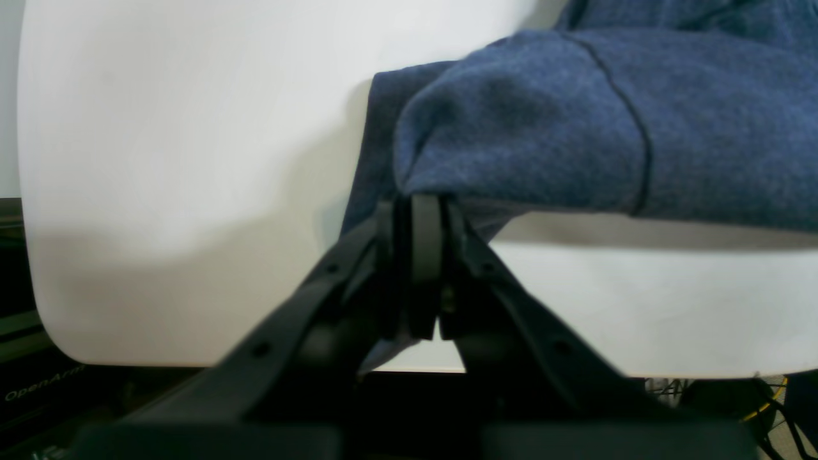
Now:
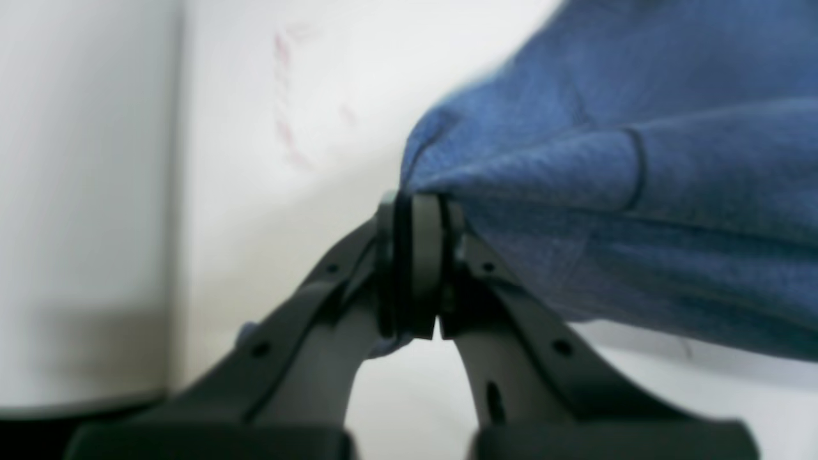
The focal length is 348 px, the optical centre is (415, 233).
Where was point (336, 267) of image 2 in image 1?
on the gripper
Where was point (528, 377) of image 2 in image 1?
on the gripper
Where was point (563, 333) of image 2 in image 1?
on the gripper
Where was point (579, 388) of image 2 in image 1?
on the gripper
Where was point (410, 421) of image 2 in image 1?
[314, 105]
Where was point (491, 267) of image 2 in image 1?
on the gripper
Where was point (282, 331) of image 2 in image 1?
on the gripper
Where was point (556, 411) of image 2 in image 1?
on the gripper
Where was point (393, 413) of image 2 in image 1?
[290, 98]
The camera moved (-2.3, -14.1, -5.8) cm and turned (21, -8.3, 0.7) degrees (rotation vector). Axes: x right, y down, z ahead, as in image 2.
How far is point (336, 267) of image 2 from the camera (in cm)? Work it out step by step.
In image 1: it moves with the camera, so can't triangulate
Depth ≈ 8.8 cm
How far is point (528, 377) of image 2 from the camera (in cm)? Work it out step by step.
In image 1: it moves with the camera, so can't triangulate
Depth ≈ 6.2 cm
